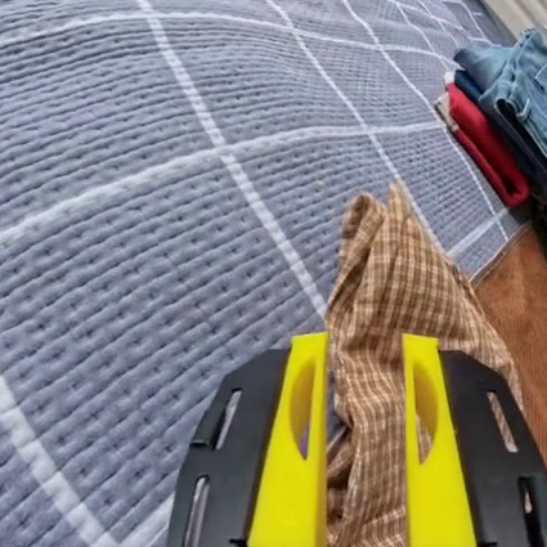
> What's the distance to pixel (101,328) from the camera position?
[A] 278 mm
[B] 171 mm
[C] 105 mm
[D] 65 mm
[A]
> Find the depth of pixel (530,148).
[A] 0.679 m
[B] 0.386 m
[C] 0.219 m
[A]
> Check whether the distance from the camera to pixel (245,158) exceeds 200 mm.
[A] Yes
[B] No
[A]
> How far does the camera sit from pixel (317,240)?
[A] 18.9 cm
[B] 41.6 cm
[B]
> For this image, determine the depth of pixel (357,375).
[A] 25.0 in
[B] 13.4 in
[B]
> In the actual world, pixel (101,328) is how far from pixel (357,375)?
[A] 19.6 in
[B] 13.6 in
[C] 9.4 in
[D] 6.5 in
[C]
